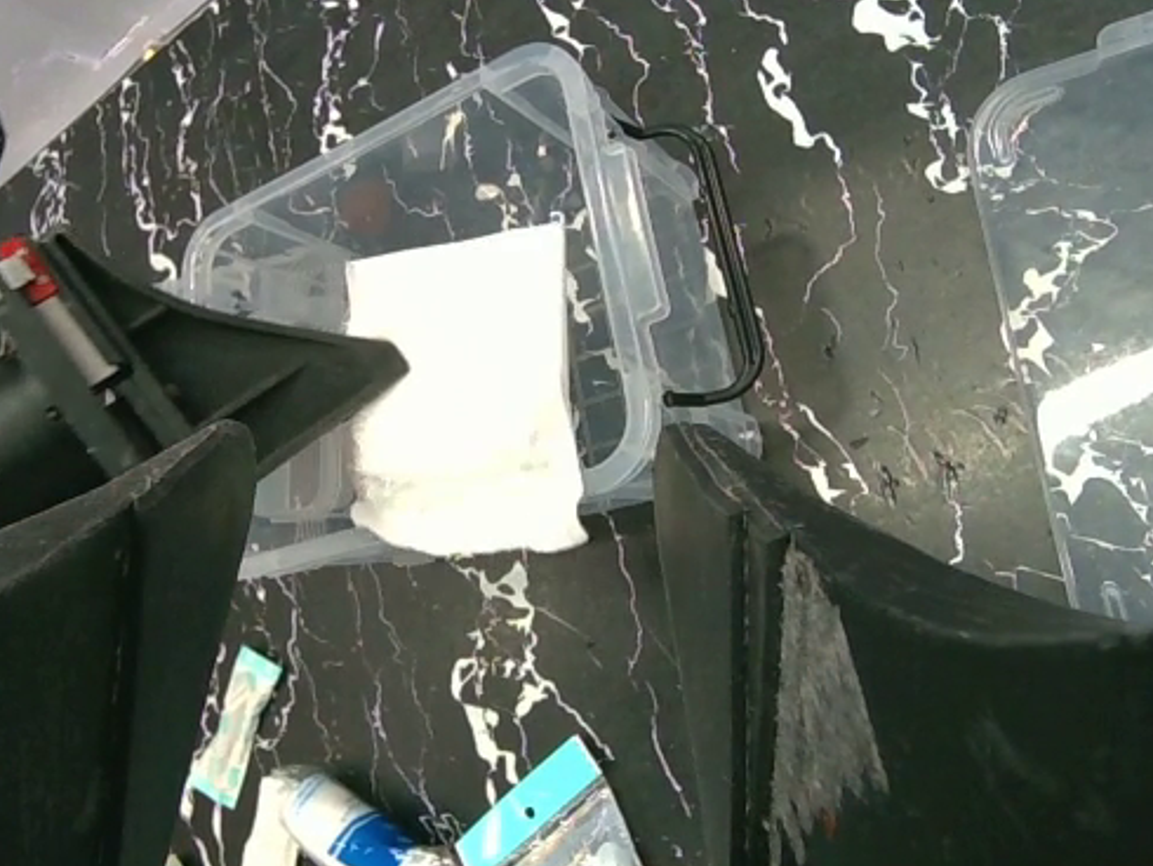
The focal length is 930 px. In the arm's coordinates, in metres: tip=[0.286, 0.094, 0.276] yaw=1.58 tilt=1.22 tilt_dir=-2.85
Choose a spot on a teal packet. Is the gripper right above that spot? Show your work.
Teal packet: at (556, 834)
Spot straight below the gripper: (871, 510)
Gap right in the picture ≈ -0.137 m
Gap up in the picture ≈ -0.132 m
Picture right, in the arm's axes = (cos(yaw), sin(yaw)) = (cos(1.58), sin(1.58)) = (-0.009, 1.000)
Picture up, in the arm's axes = (-sin(yaw), cos(yaw)) = (-1.000, -0.009)
Move = gap right × picture right + gap up × picture up = -0.137 × (-0.009, 1.000) + (-0.132) × (-1.000, -0.009) = (0.133, -0.136) m
New position = tip + move = (0.286, 0.094) + (0.133, -0.136) = (0.419, -0.042) m
Length of the move = √(0.133² + (-0.136)²) = 0.190 m
Lined up (within 0.02 m)? 0.190 ≥ 0.02, so no
